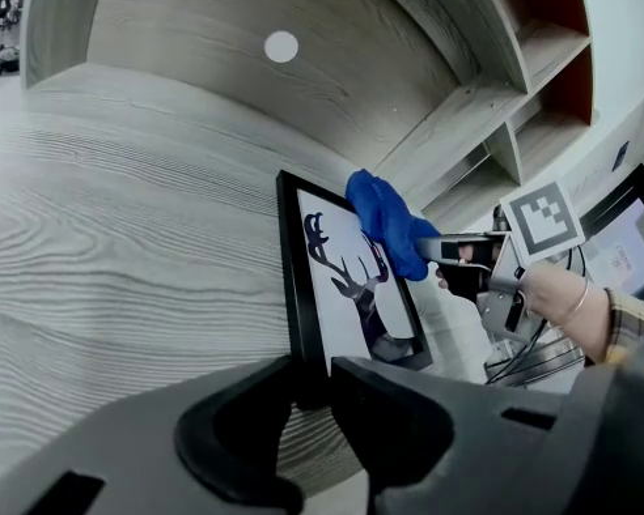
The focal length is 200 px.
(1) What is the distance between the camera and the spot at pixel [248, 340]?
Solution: 10.2 centimetres
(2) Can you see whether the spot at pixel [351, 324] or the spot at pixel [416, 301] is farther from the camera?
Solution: The spot at pixel [416, 301]
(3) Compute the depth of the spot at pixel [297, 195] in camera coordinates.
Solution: 19.5 centimetres
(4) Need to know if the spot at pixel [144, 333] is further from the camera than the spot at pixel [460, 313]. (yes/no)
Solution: No
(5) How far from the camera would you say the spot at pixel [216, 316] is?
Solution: 9.8 centimetres
